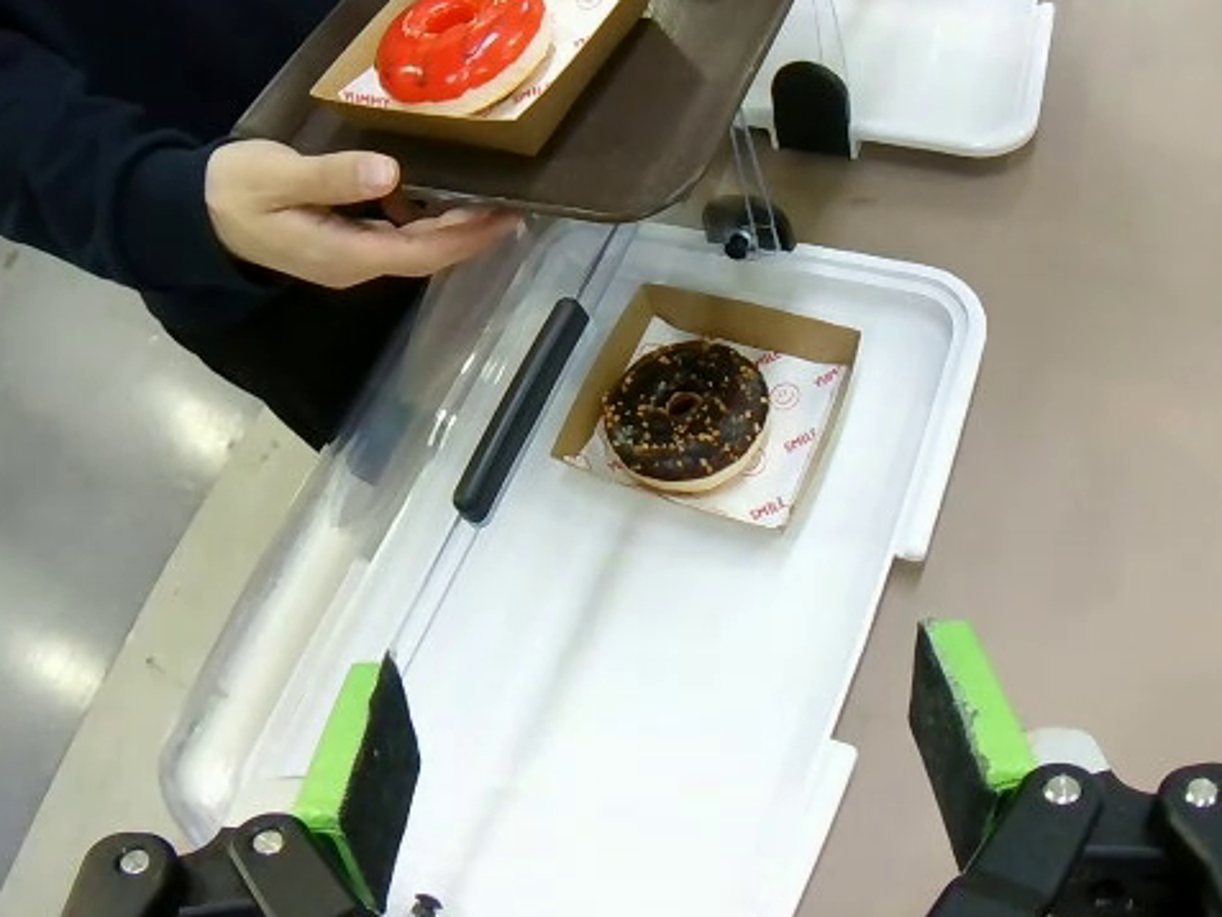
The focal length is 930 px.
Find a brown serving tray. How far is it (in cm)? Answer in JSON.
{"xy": [641, 137], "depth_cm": 39.4}
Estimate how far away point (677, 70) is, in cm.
41.3
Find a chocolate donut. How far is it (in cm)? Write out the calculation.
Location: (685, 416)
Endpoints: (603, 416), (767, 416)
Span in pixels = 767 - 603 = 164 px
Actual span ≈ 9.2 cm
Depth = focal length · actual span / span in pixels = 930 · 9.2 / 164 = 52.2 cm
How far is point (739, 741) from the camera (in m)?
0.432
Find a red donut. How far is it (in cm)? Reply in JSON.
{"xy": [470, 39], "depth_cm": 40.8}
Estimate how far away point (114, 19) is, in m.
0.513
